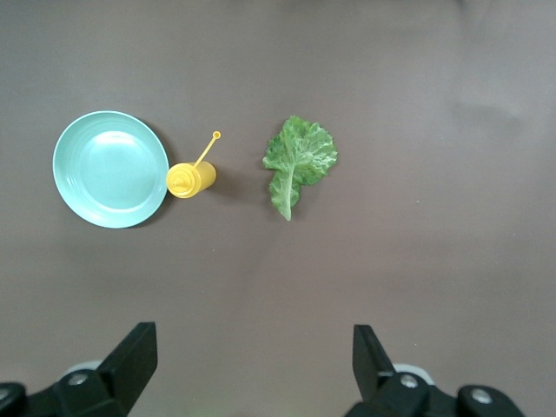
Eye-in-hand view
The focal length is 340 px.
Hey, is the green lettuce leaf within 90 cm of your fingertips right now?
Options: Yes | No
Yes

